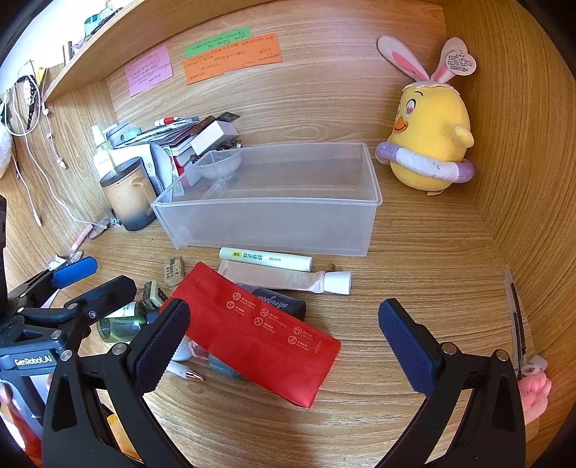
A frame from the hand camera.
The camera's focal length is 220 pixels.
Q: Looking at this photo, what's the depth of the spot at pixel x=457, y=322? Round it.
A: 15 centimeters
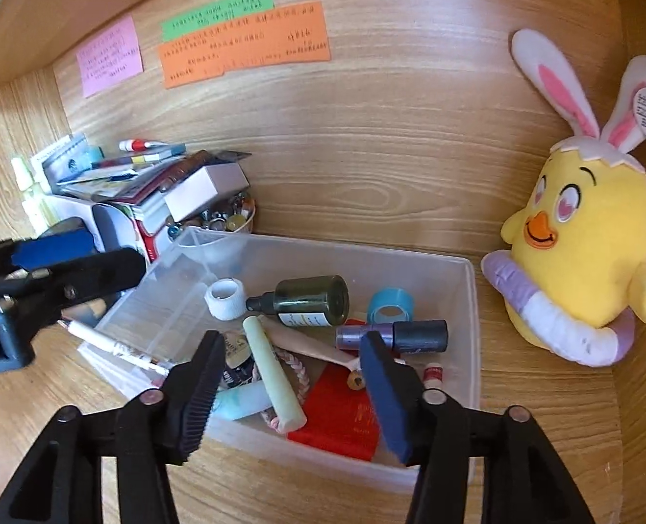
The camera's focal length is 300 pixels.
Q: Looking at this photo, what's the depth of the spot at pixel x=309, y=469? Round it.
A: 17 centimeters
